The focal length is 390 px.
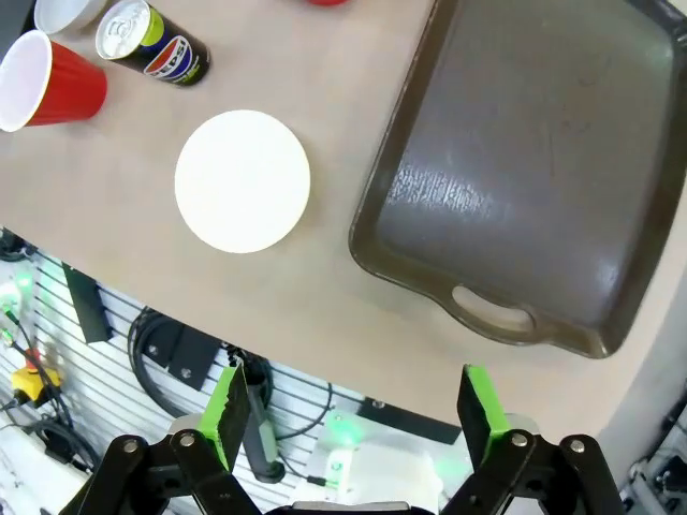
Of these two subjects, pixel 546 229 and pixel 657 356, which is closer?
pixel 546 229

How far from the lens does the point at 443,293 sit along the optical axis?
32.5 centimetres

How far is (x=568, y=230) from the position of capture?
0.315m

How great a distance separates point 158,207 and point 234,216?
0.115 meters

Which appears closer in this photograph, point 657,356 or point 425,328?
point 425,328

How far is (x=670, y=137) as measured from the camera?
27.8 cm

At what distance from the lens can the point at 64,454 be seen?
59.5cm

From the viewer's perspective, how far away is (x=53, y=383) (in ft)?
1.866

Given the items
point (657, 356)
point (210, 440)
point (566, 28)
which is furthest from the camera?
point (657, 356)

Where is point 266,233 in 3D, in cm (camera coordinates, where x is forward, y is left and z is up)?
(29.7, 6.1, 2.6)

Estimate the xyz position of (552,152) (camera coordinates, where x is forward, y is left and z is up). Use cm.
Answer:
(30.2, -18.4, 10.1)

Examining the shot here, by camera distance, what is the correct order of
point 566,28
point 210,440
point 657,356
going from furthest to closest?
point 657,356 → point 566,28 → point 210,440

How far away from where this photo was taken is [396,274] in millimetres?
324

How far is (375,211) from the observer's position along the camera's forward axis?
1.074 feet

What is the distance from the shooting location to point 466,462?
527 mm

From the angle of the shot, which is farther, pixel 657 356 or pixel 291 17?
pixel 657 356

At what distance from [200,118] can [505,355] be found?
370mm

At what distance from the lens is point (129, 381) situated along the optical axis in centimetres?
57.5

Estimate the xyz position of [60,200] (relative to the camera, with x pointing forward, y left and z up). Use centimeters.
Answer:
(36.5, 33.4, 7.8)

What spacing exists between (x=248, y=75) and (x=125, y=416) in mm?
616

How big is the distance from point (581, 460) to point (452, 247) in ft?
0.843

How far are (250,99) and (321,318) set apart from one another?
0.213 metres

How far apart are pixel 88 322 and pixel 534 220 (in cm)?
65.2
